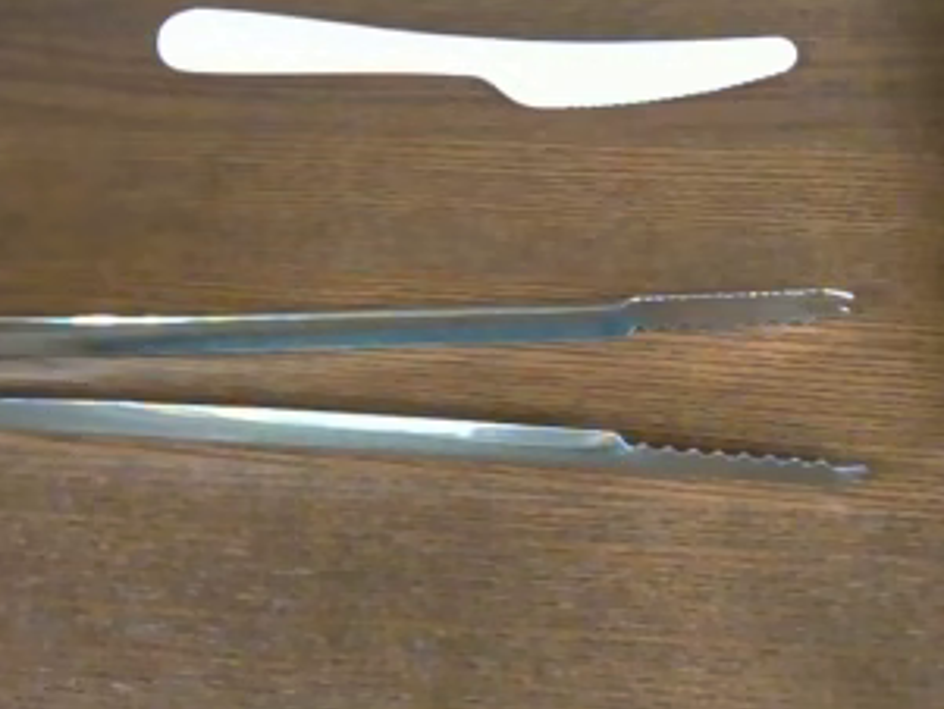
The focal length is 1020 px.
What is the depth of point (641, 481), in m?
0.213
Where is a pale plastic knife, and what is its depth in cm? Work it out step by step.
Pixel: (550, 73)
Edges: (157, 47), (759, 78)
Size in pixels = √((759 − 157)² + (78 − 47)²) = 603 px
Actual size ≈ 17.0 cm
Distance from the camera = focal length × actual size / size in pixels = 1020 × 17.0 / 603 = 28.8 cm
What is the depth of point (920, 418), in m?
0.213
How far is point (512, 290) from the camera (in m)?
0.238
